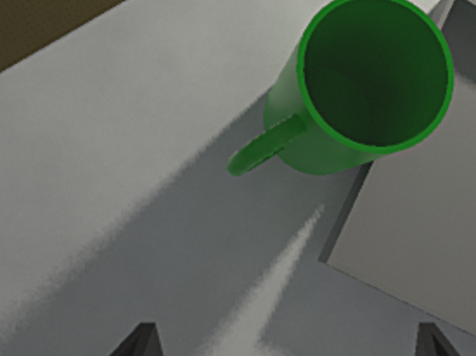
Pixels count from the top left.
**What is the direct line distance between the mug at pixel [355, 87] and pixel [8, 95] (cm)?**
Roughly 20.5 cm.

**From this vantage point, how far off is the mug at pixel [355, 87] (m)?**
Roughly 0.341 m from the viewpoint.

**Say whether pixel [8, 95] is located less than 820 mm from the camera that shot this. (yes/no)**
Yes.

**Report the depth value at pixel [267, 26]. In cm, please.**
Somewhere near 34.4 cm.

